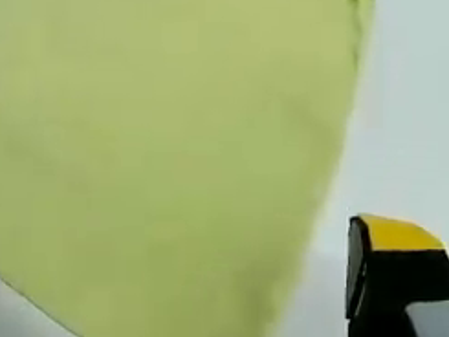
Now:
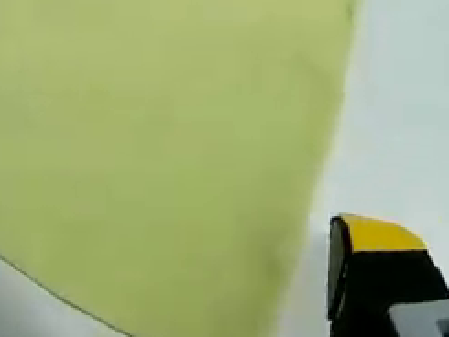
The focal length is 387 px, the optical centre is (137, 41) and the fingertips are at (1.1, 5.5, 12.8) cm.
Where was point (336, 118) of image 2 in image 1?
[337, 161]
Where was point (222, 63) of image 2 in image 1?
[228, 109]
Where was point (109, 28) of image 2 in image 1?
[119, 70]
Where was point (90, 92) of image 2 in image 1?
[99, 133]
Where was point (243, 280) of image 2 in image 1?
[236, 316]
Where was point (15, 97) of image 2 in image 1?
[27, 134]
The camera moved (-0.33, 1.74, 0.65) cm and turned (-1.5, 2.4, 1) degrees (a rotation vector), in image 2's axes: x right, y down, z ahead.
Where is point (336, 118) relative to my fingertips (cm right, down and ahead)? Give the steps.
Same point in image 1: (337, 161)
Lens distortion: too large to triangulate
Depth by eye ≈ 14.6 cm
Right of the camera ≈ 8.4 cm
Down from the camera ≈ 3.3 cm
From the fingertips = (right, down, depth) - fingertips = (8.4, 3.3, 14.6) - (1.1, 5.5, 12.8) = (7.3, -2.2, 1.8) cm
Between the fingers? no
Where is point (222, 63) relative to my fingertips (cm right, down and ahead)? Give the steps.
Same point in image 1: (228, 109)
Lens distortion: small
With the camera's turn undone = (228, 109) rotated by (1.5, -2.4, -1) degrees = (212, 97)
Shift in y = 97 - 63 = 34 px
Pixels from centre = 97 - 41 = 56 px
Depth = (focal length · move down - pixels from centre · move ahead) / shift = (387 · 1.74 - 56 · 0.65) / 34 = (673.38 - 36.4) / 34 = 636.98 / 34 = 18.7 cm
Right of the camera = (x - centre x) · depth / focal length = (222 - 137) · 18.7 / 387 = 4.1 cm
Down from the camera = (y - centre y) · depth / focal length = (63 - 41) · 18.7 / 387 = 1.1 cm
From the fingertips = (right, down, depth) - fingertips = (4.1, 1.1, 18.7) - (1.1, 5.5, 12.8) = (3.0, -4.4, 5.9) cm
Between the fingers? no
